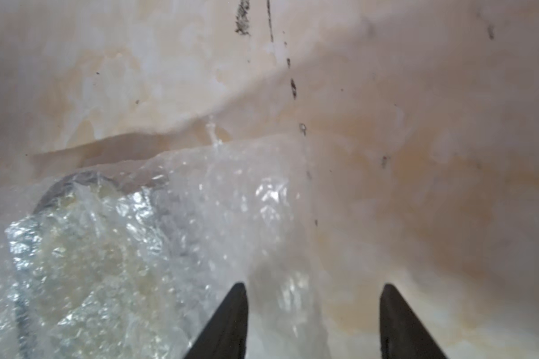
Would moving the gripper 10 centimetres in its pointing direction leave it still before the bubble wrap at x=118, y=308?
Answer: nope
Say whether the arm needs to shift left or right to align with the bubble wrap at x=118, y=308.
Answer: left
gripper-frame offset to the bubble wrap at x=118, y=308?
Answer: 11.4 centimetres left, then 8.1 centimetres down, then 5.5 centimetres forward
